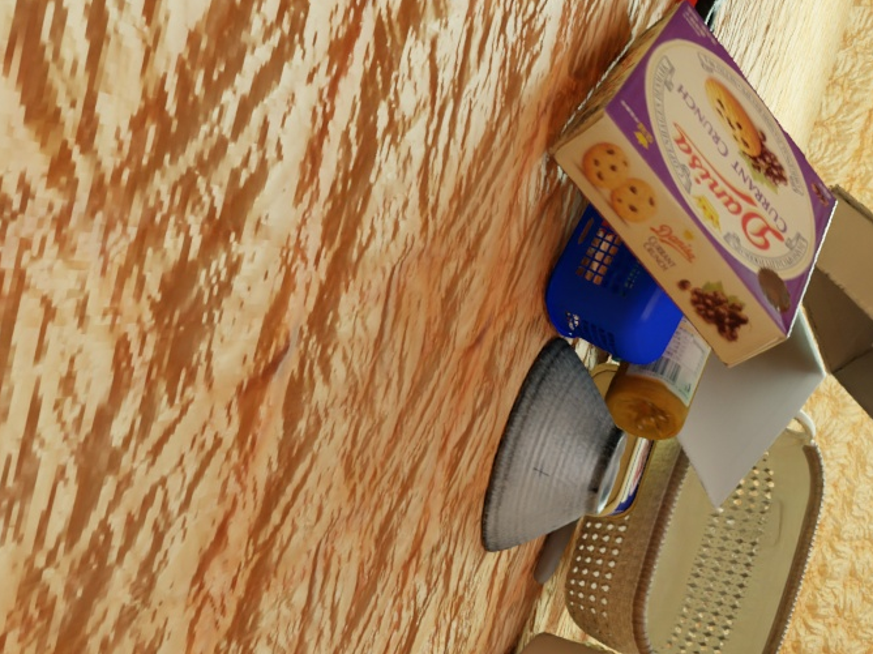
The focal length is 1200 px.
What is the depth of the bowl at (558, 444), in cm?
72.3
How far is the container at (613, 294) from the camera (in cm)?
68.9
